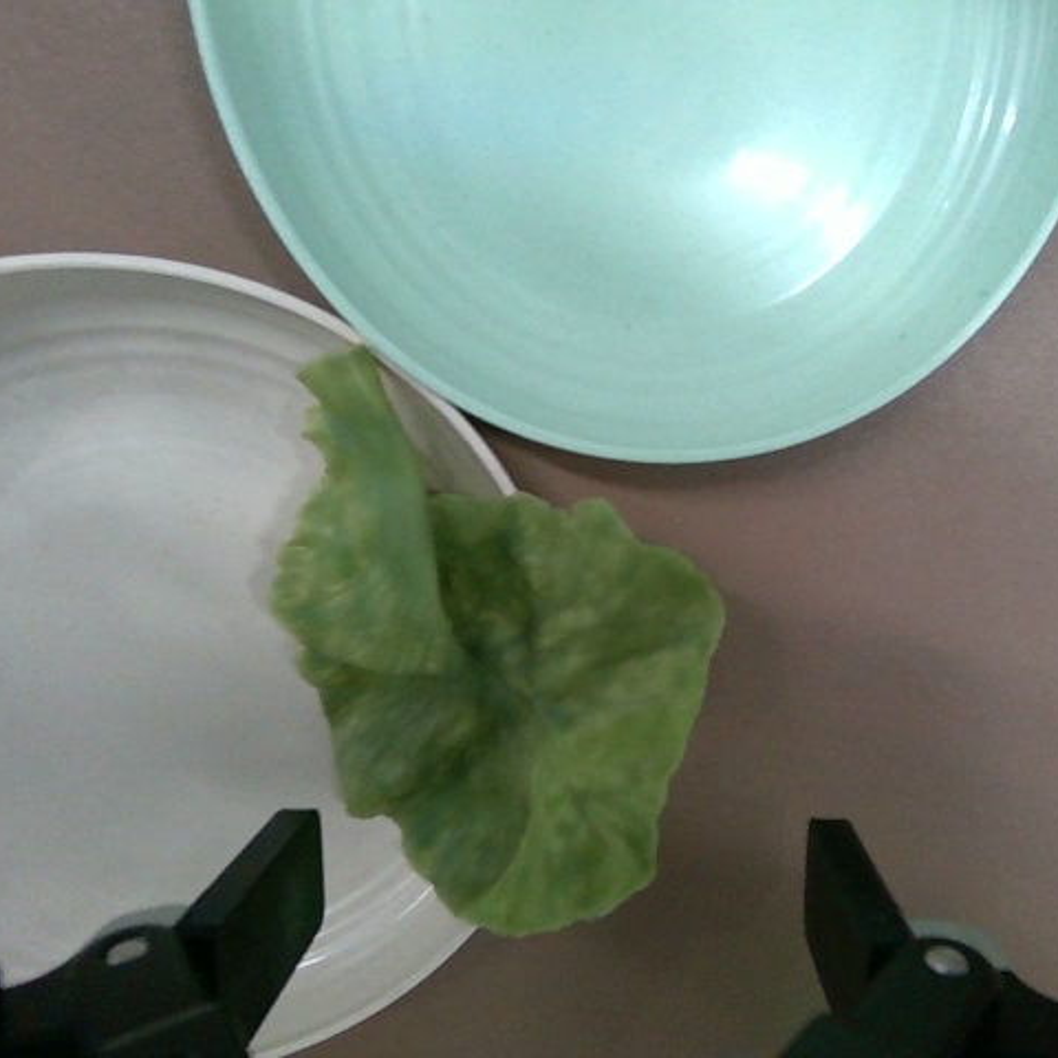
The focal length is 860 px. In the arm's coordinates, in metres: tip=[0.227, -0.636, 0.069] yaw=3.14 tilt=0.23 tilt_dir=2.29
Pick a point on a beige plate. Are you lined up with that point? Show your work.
Beige plate: at (87, 664)
Where the gripper would land: (554, 788)
Error right in the picture: about -0.111 m
Error up in the picture: about 0.022 m
Picture right, in the arm's axes = (cos(yaw), sin(yaw)) = (cos(3.14), sin(3.14)) = (-1.000, 0.002)
Picture up, in the arm's axes = (-sin(yaw), cos(yaw)) = (-0.002, -1.000)
Move = error right * picture right + error up * picture up = -0.111 * (-1.000, 0.002) + 0.022 * (-0.002, -1.000) = (0.111, -0.022) m
Target = tip + move = (0.227, -0.636) + (0.111, -0.022) = (0.338, -0.658) m
Distance to move = sqrt(0.111^2 + (-0.022)^2) = 0.113 m
Lined up (within 0.02 m)? 0.113 >= 0.02, so no
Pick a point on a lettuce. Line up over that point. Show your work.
Lettuce: at (505, 706)
Where the gripper would land: (554, 788)
Error right in the picture: about -0.009 m
Error up in the picture: about 0.010 m
Picture right, in the arm's axes = (cos(yaw), sin(yaw)) = (cos(3.14), sin(3.14)) = (-1.000, 0.002)
Picture up, in the arm's axes = (-sin(yaw), cos(yaw)) = (-0.002, -1.000)
Move = error right * picture right + error up * picture up = -0.009 * (-1.000, 0.002) + 0.010 * (-0.002, -1.000) = (0.009, -0.010) m
Target = tip + move = (0.227, -0.636) + (0.009, -0.010) = (0.236, -0.646) m
Distance to move = sqrt(0.009^2 + (-0.010)^2) = 0.013 m
Lined up before moving (within 0.02 m)? 0.013 < 0.02, so yes
